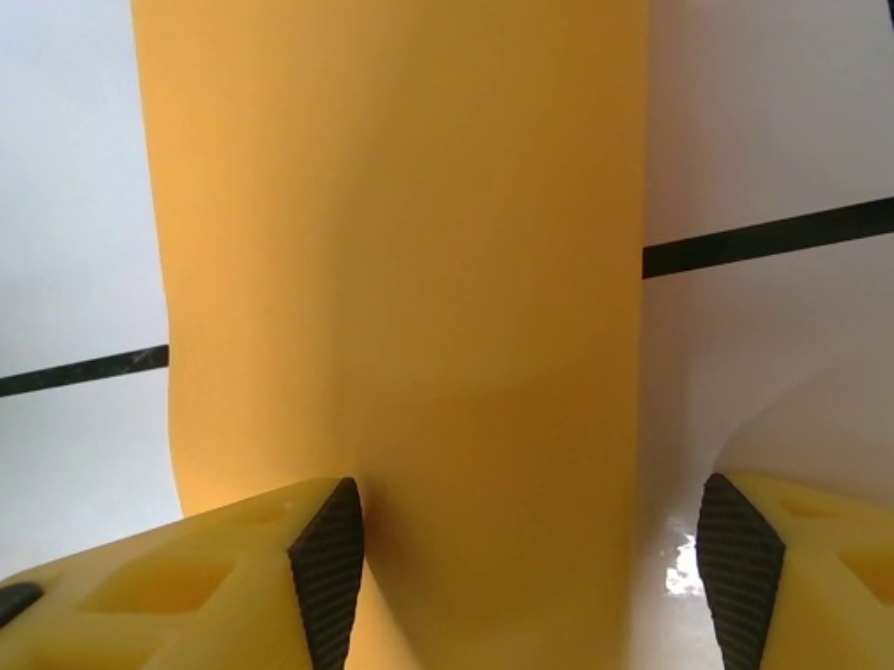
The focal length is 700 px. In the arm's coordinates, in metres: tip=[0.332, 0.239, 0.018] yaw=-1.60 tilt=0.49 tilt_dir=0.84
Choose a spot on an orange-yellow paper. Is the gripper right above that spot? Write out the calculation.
Orange-yellow paper: pixel (391, 23)
Going straight down, the gripper lands at: (551, 488)
Error right in the picture ≈ -0.021 m
Error up in the picture ≈ 0.064 m
Picture right, in the arm's axes = (cos(yaw), sin(yaw)) = (cos(-1.60), sin(-1.60)) = (-0.029, -1.000)
Picture up, in the arm's axes = (-sin(yaw), cos(yaw)) = (1.000, -0.029)
Move = error right × picture right + error up × picture up = -0.021 × (-0.029, -1.000) + 0.064 × (1.000, -0.029) = (0.065, 0.019) m
Goal = tip + move = (0.332, 0.239) + (0.065, 0.019) = (0.397, 0.258) m
Length of the move = √(0.065² + 0.019²) = 0.068 m
Lined up (within 0.02 m)? 0.068 ≥ 0.02, so no
